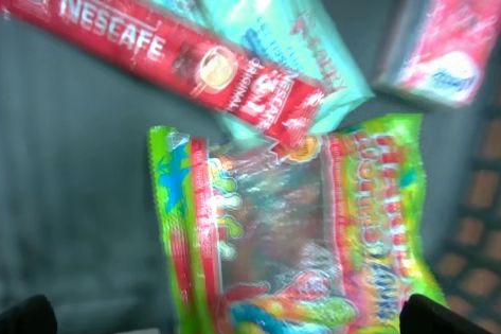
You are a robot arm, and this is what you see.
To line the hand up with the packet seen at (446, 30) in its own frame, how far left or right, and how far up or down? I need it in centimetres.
right by 11.7 centimetres, up by 6.9 centimetres
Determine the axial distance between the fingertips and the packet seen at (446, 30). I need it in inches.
about 5.3 inches
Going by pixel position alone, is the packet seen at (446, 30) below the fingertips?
no
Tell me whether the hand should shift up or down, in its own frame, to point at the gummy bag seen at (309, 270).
down
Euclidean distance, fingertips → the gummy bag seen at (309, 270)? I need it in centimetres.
about 9.7 centimetres
